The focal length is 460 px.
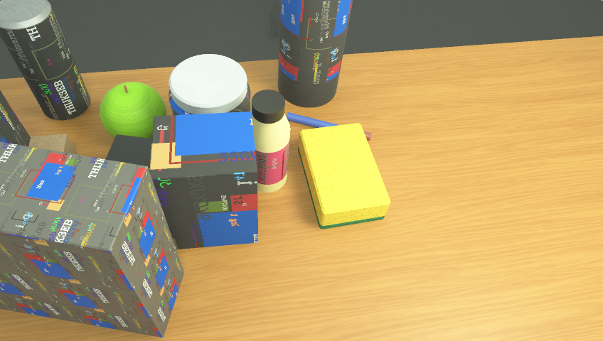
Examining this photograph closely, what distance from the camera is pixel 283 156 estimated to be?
451mm

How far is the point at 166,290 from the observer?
0.382 meters

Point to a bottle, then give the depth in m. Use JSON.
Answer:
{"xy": [270, 139], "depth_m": 0.422}

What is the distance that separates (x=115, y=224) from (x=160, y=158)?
0.099 metres

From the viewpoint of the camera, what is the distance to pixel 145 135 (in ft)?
1.596

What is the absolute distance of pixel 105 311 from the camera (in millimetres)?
357

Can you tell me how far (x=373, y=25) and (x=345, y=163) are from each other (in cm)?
175.9

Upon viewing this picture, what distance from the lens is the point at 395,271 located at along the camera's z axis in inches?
17.60

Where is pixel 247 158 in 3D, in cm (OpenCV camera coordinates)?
(-4.3, -0.9, 36.3)

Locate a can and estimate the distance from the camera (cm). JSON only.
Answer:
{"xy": [43, 57], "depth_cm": 45.3}

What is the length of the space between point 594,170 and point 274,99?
0.396 meters

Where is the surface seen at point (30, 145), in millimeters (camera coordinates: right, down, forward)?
(-272, -25, 460)

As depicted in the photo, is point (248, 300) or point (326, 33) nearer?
point (248, 300)

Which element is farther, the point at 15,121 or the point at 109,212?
the point at 15,121

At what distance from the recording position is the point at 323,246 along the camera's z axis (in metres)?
0.458

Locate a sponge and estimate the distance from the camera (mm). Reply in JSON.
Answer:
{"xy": [342, 175], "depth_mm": 469}

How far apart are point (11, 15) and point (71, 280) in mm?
273

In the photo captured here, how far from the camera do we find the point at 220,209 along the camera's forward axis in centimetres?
39.5

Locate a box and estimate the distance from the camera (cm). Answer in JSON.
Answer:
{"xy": [206, 177], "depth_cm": 35.4}

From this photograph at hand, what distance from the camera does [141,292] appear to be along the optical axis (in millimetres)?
320

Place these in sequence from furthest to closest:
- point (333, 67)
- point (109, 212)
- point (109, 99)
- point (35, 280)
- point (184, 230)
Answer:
point (333, 67) → point (109, 99) → point (184, 230) → point (35, 280) → point (109, 212)
